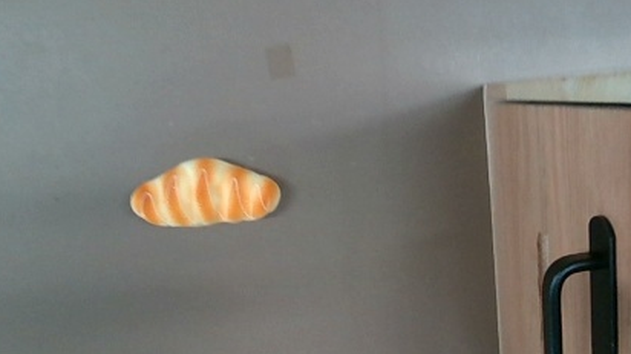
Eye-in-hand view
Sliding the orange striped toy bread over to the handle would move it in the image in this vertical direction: down.
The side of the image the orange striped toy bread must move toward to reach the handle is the right.
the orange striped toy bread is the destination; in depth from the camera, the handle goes farther
